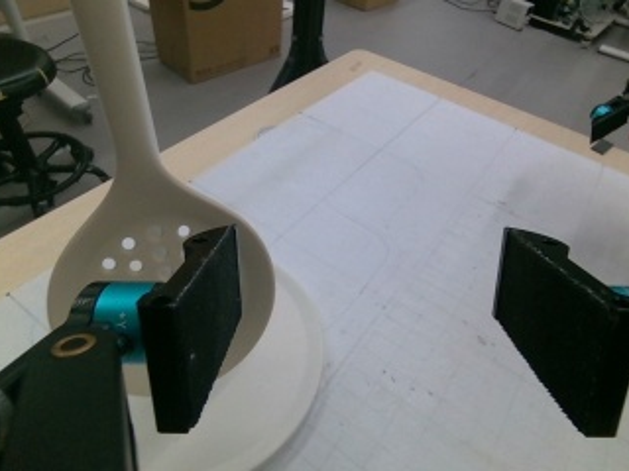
- Of the spot at pixel (547, 411) and the spot at pixel (321, 77), which has the smaller depth?
- the spot at pixel (547, 411)
- What's farther from the viewpoint: the spot at pixel (232, 63) or the spot at pixel (366, 432)?
- the spot at pixel (232, 63)
- Of the spot at pixel (246, 424) and the spot at pixel (99, 40), which lies nearer to the camera?
- the spot at pixel (99, 40)
- What's the z-distance of the spot at pixel (238, 75) from the camera?
- 202.6 centimetres
- distance the spot at pixel (99, 40) and the spot at pixel (366, 432)
- 28.5 centimetres
